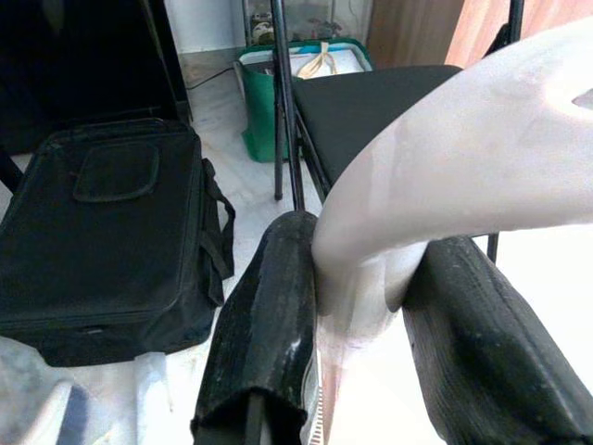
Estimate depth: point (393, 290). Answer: 3 in.
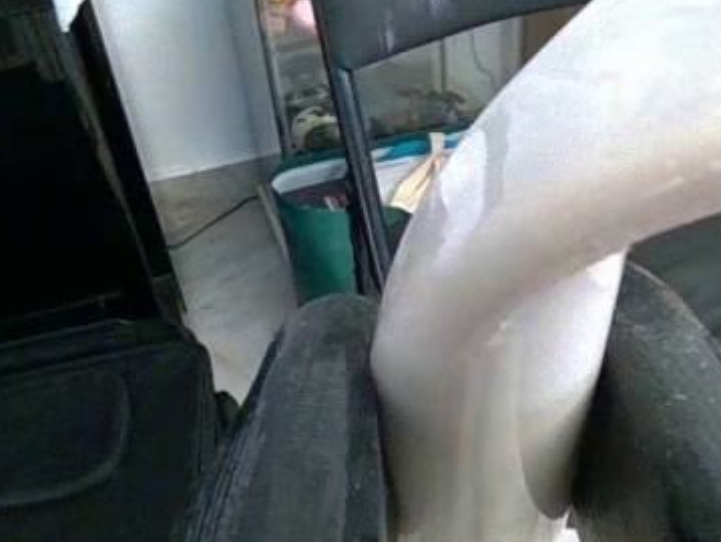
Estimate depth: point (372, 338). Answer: 3 in.
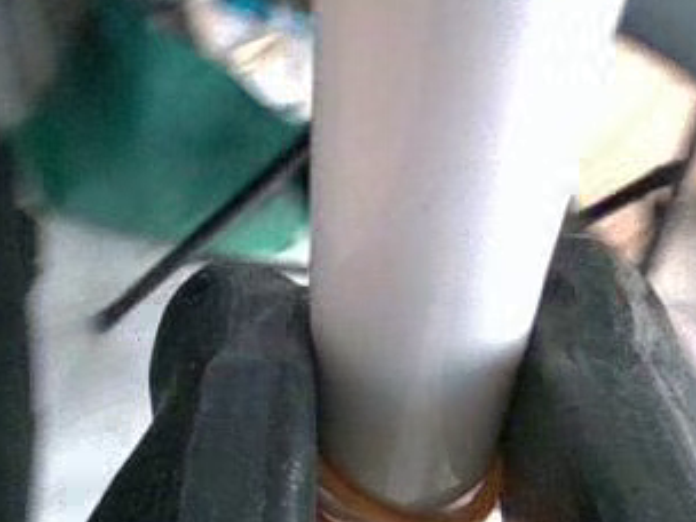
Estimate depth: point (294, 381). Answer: 3 in.
